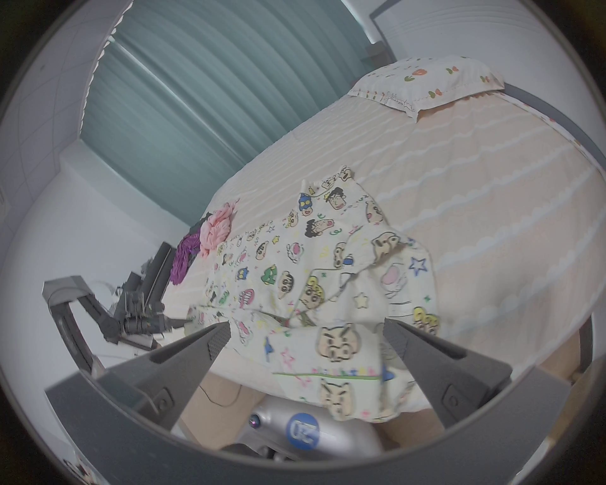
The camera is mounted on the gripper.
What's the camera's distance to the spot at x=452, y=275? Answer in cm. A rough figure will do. 15
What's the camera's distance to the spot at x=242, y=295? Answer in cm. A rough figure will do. 34
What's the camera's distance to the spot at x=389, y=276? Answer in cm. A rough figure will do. 19
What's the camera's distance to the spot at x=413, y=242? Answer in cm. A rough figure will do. 18
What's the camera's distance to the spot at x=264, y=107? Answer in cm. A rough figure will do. 119
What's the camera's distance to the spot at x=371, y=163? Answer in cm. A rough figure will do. 33
